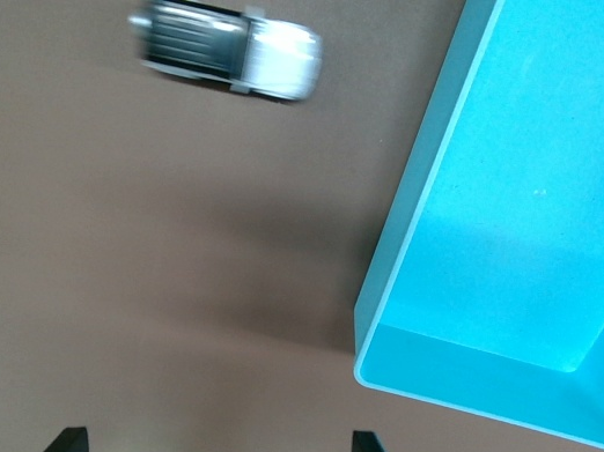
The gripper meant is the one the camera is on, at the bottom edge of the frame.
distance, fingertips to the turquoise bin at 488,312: 33 centimeters
